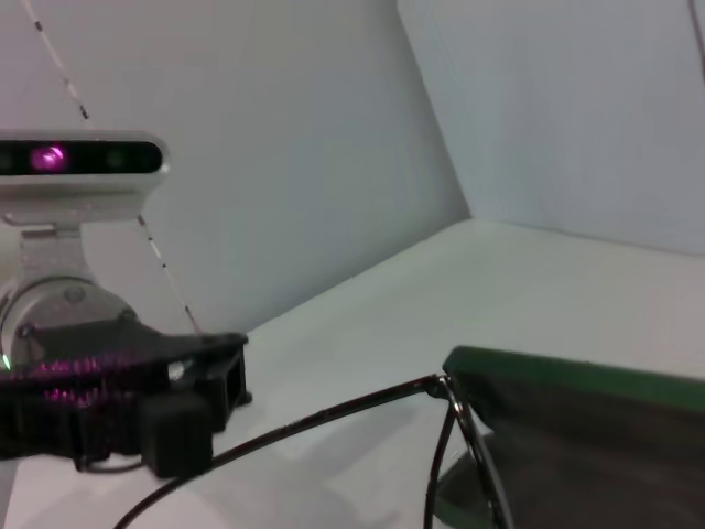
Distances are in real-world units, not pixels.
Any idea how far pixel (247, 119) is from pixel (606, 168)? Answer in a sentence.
The segment joining pixel (247, 119) and pixel (606, 168) has a length of 34.9 centimetres.
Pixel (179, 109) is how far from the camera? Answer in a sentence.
From the lens, pixel (179, 109) is about 65.1 centimetres away.
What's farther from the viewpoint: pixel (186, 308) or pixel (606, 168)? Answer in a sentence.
Between pixel (606, 168) and pixel (186, 308), the one that lies farther from the camera is pixel (186, 308).
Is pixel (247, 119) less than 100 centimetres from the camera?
Yes.
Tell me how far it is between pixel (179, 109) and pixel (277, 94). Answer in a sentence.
Measured in 3D, the distance from pixel (179, 109) to pixel (277, 94) is 10.2 centimetres.
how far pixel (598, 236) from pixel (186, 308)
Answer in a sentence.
The direct distance between pixel (598, 236) and pixel (186, 308) works out to 41.5 centimetres.
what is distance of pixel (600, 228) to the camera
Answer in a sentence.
By my estimate, pixel (600, 228) is 62.9 centimetres from the camera.
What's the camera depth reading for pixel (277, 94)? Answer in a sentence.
Looking through the camera, pixel (277, 94) is about 69.1 centimetres away.
